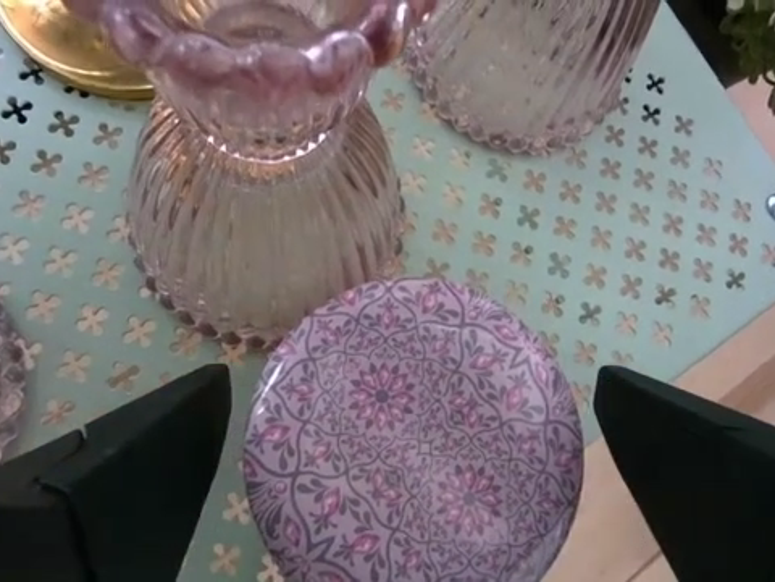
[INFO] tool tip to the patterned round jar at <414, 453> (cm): 2.5
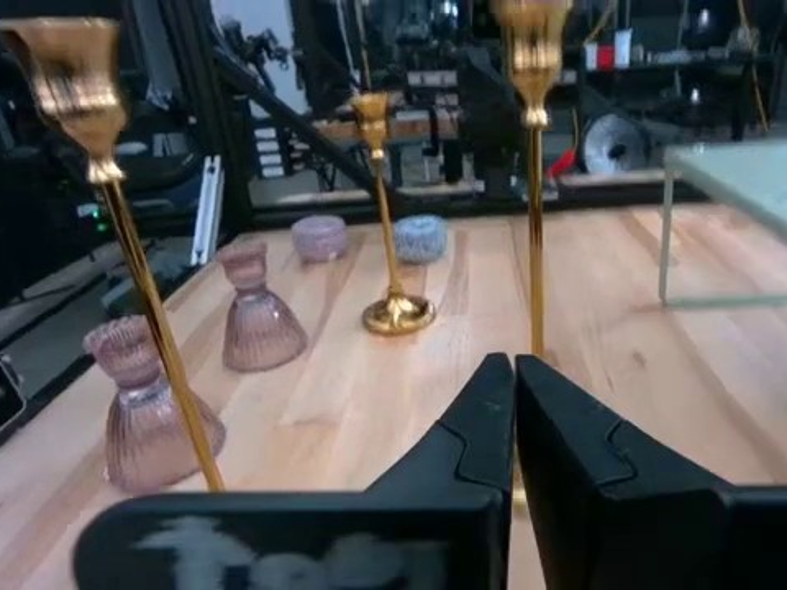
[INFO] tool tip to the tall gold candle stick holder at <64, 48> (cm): 15.3
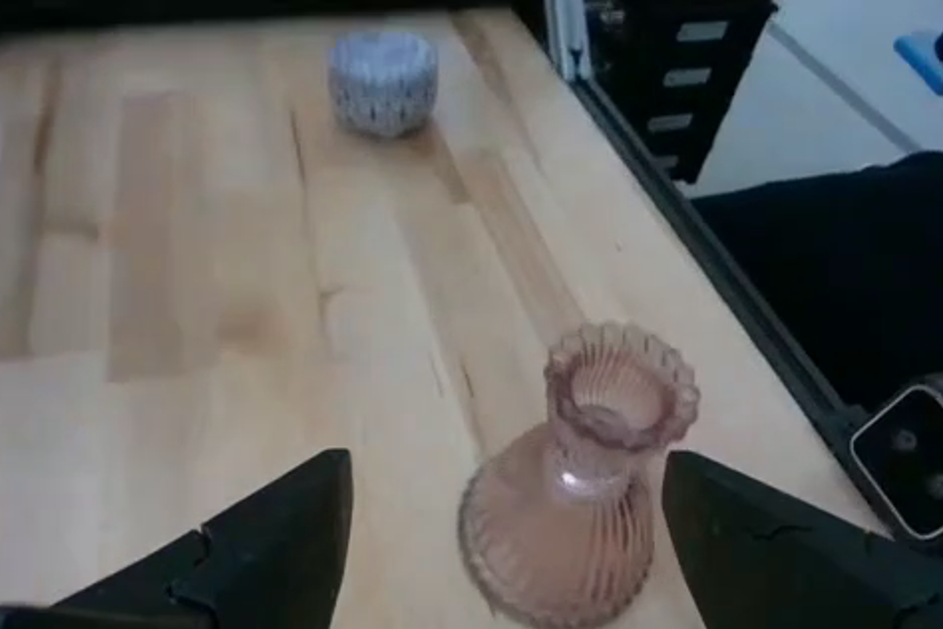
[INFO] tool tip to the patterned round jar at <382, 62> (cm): 31.8
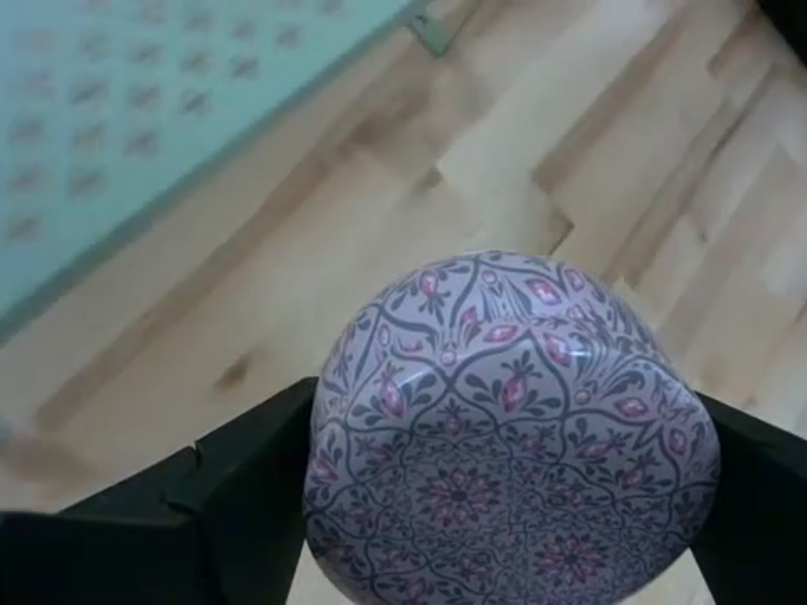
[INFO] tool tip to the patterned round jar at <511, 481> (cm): 3.2
